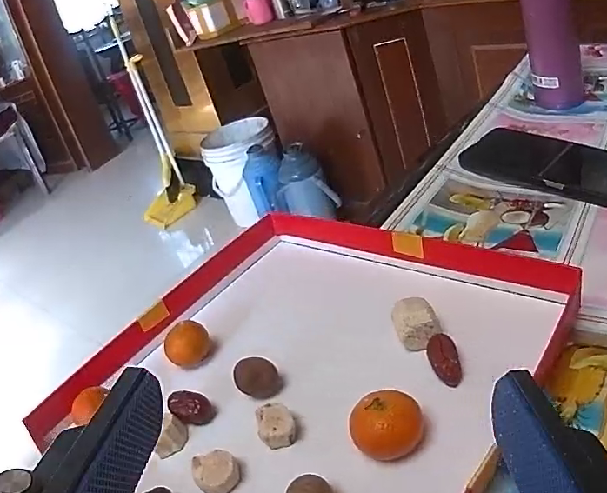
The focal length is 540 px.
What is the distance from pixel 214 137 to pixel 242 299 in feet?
6.05

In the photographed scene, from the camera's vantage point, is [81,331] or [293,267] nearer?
[293,267]

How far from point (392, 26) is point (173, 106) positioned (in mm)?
1235

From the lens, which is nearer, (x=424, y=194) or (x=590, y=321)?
(x=590, y=321)

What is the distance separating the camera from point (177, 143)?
2.51 m

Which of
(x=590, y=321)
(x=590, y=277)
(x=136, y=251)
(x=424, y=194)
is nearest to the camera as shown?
(x=590, y=321)

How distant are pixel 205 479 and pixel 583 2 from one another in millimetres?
1394

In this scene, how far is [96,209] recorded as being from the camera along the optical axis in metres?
2.96

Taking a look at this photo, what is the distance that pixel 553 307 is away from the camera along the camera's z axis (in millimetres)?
296

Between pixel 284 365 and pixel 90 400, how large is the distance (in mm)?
126

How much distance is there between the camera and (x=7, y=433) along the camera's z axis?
1532 millimetres

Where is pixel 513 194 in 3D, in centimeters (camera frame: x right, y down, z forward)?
(18.3, -4.5, 43.9)

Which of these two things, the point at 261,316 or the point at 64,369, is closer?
the point at 261,316

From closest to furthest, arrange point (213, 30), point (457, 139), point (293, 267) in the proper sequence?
point (293, 267) → point (457, 139) → point (213, 30)

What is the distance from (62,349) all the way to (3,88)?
3093mm

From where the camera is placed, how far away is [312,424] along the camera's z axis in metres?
0.28

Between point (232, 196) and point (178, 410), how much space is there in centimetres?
186.7

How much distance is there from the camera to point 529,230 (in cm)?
39.1

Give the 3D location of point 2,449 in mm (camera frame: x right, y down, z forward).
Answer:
(-998, 671, 1474)

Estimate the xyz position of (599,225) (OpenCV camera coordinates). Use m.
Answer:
(0.226, -0.015, 0.364)

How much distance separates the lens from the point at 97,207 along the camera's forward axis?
9.812 feet

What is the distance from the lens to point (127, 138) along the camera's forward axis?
3.96 metres

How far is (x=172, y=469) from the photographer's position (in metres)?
0.28
